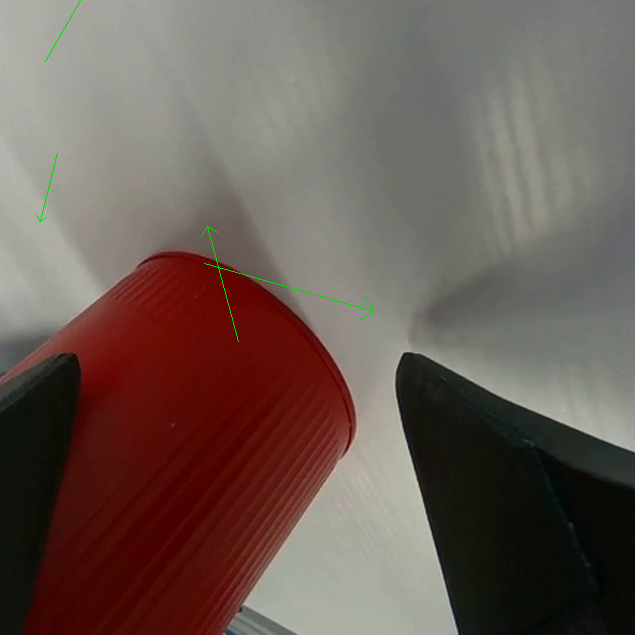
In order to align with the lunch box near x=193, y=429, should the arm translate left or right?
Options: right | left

left

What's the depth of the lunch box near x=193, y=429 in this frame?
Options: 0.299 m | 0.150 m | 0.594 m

0.150 m

